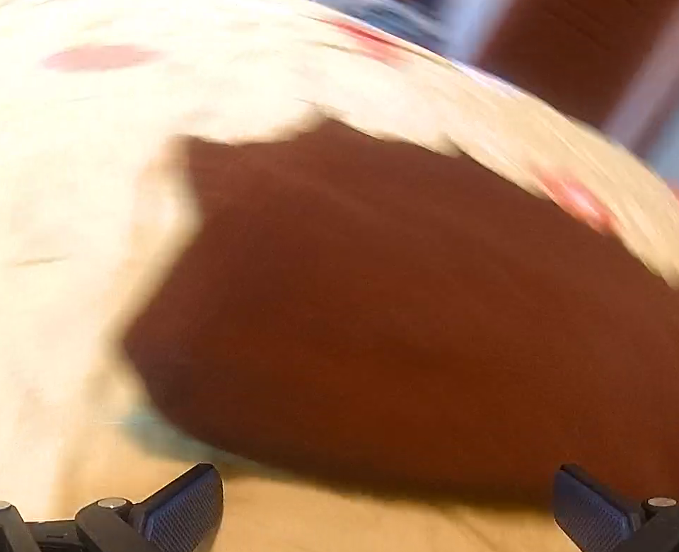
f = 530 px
1. Depth comparison between the spot at pixel (97, 494) and the spot at pixel (531, 219): which is farther?
The spot at pixel (531, 219)
2. Out of the spot at pixel (96, 93) and the spot at pixel (129, 189), which is closer in?
The spot at pixel (129, 189)
3. the depth at the spot at pixel (176, 241)? A rough figure will do.
21 centimetres
4. Identify whichever of the spot at pixel (153, 18) and the spot at pixel (482, 277) lies farther from the camera.
The spot at pixel (153, 18)
5. What's the length of the vector from the spot at pixel (129, 189) to the spot at pixel (96, 93)? A rough figure will do.
10 centimetres
